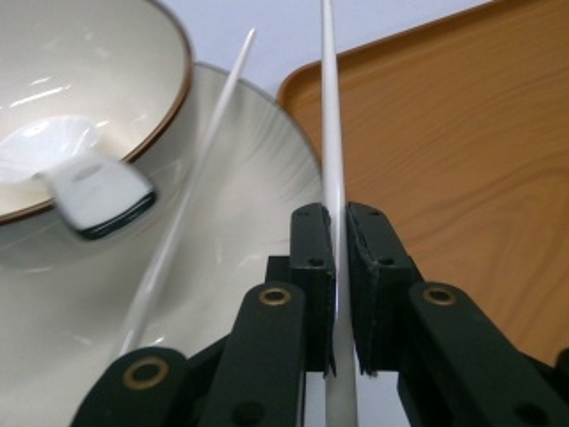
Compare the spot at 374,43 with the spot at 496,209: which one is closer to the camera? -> The spot at 496,209.
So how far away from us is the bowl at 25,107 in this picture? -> 158 millimeters.
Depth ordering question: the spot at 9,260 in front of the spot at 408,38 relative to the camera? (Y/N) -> Y.
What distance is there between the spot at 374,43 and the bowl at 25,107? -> 182 millimeters.
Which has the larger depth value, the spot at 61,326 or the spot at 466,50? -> The spot at 466,50.
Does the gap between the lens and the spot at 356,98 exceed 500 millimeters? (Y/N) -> N.
